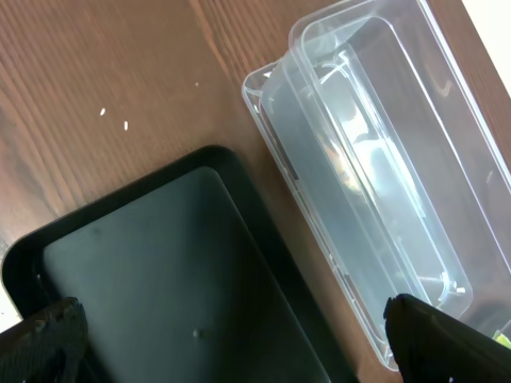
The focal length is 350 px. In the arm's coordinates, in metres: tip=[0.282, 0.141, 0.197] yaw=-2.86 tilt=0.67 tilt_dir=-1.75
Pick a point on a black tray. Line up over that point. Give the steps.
Black tray: pixel (179, 267)
Where the gripper would land: (150, 263)
Gap right in the image ≈ 0.024 m
Gap up in the image ≈ -0.003 m
Image right, in the arm's axes = (cos(yaw), sin(yaw)) = (cos(-2.86), sin(-2.86)) = (-0.961, -0.278)
Image up, in the arm's axes = (-sin(yaw), cos(yaw)) = (0.278, -0.961)
Move = gap right · image right + gap up · image up = 0.024 · (-0.961, -0.278) + (-0.003) · (0.278, -0.961) = (-0.024, -0.004) m
Target = tip + move = (0.282, 0.141) + (-0.024, -0.004) = (0.258, 0.137) m
Distance to move = √((-0.024)² + (-0.004)²) = 0.024 m
Lined up before moving (within 0.02 m)? 0.024 ≥ 0.02, so no
